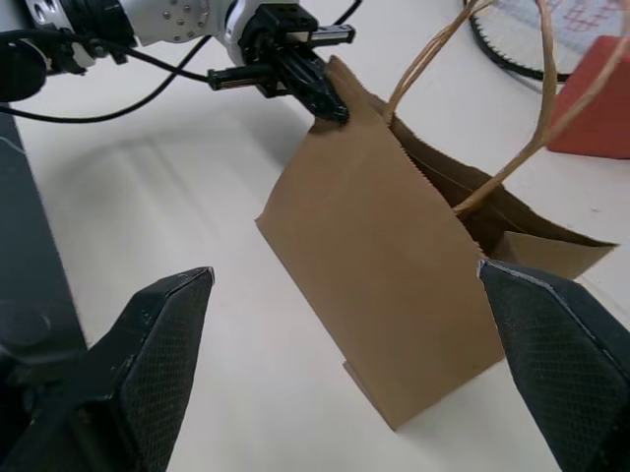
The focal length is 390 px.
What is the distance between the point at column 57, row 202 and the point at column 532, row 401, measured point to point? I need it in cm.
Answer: ~37.0 cm
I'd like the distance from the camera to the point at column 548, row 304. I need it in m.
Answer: ~0.073 m
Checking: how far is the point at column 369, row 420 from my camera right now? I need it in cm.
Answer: ~25.4 cm
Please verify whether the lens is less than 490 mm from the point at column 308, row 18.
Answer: yes
